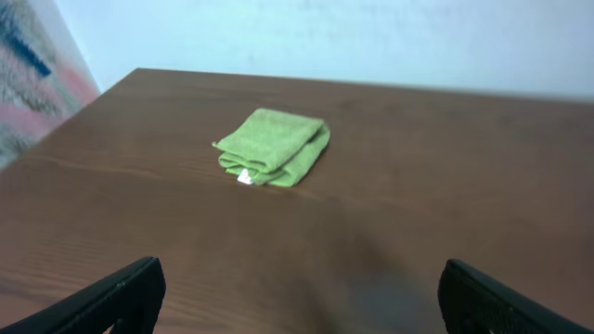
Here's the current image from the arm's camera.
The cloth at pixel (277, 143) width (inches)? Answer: 5.9 in.
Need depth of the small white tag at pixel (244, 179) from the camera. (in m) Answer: 0.437 m.
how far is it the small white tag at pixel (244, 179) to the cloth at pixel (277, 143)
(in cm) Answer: 7.3 cm.
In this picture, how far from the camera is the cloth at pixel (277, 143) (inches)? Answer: 17.9 in.
